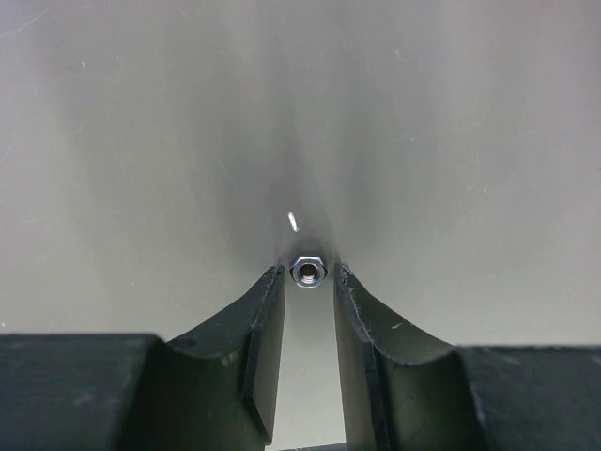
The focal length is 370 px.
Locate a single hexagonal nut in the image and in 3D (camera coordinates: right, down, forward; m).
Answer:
(309, 271), at (0.002, 0.018, 0.150)

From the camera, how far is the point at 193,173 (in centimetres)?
13.8

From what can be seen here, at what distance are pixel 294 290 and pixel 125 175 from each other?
0.263 ft

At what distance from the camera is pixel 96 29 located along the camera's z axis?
0.399 ft

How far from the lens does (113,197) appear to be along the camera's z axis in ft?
0.463

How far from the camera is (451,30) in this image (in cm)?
12.1

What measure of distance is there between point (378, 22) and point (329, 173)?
5.3cm

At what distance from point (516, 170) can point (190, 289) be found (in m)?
0.138

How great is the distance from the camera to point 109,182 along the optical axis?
13.9cm

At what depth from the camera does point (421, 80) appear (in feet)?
0.415

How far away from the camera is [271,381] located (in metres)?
0.104

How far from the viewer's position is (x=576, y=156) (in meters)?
0.135

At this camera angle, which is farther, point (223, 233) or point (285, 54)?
point (223, 233)

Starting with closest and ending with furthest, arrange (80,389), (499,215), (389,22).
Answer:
(80,389)
(389,22)
(499,215)

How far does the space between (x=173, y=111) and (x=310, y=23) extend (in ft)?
0.184

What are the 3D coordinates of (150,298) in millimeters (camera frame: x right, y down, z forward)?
(-66, 31, 155)

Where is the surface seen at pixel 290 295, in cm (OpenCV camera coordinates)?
(-0.6, 2.9, 15.4)

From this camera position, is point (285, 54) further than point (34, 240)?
No
